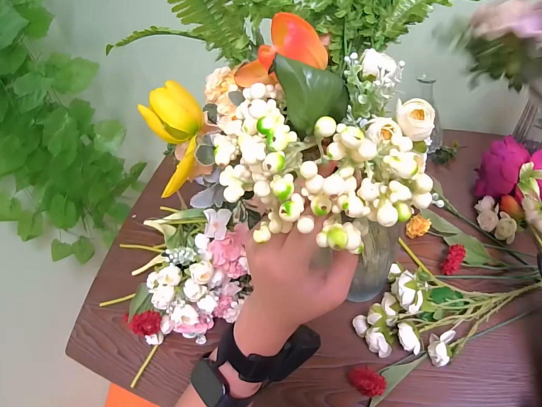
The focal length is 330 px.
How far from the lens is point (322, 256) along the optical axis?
0.748 ft

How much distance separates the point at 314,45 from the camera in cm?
17.4

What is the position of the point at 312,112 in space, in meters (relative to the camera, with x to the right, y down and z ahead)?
(0.021, -0.048, 0.165)

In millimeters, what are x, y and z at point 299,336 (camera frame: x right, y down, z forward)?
(25, 127, 295)

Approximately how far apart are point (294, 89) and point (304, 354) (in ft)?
0.808

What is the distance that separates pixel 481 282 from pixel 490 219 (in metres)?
0.093

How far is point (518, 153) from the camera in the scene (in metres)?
0.398

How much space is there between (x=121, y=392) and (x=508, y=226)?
102.9cm

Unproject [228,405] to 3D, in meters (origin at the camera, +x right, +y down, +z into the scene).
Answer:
(-0.047, 0.189, 0.267)

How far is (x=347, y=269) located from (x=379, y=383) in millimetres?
176

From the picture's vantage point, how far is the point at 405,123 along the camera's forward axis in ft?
0.554

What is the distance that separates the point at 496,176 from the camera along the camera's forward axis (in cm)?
40.0

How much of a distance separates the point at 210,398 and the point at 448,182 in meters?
0.483

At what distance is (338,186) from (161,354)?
0.422 m

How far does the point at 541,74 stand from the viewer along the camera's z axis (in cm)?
21.4

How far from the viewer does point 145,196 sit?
705mm

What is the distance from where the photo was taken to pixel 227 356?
27.0 cm

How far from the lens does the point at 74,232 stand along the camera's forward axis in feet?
2.308
